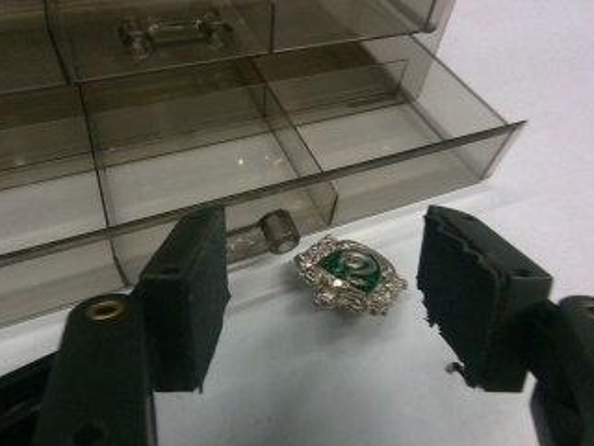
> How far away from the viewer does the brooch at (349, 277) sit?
5.1 in or so.
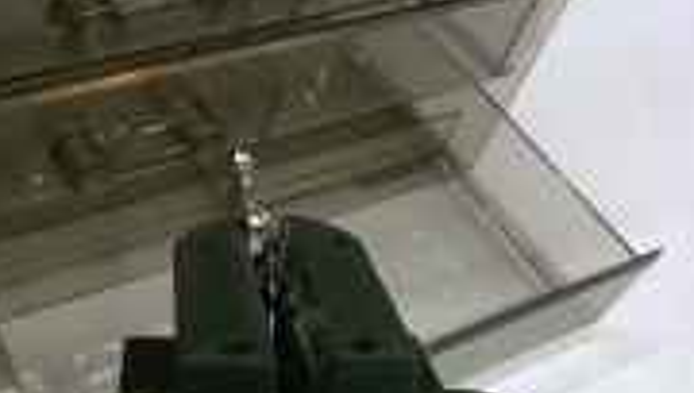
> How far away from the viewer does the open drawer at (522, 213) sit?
9.7 in or so.
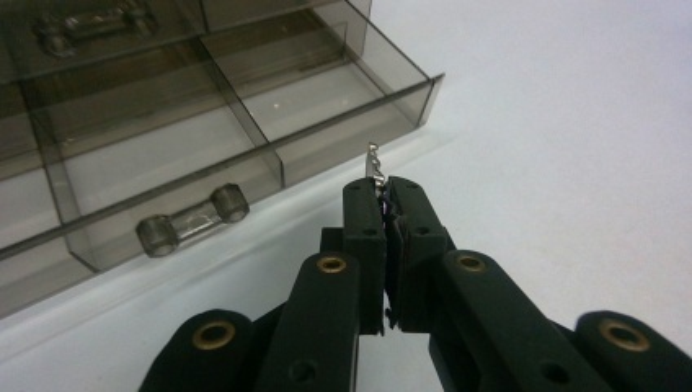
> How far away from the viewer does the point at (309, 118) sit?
6.9 in or so.
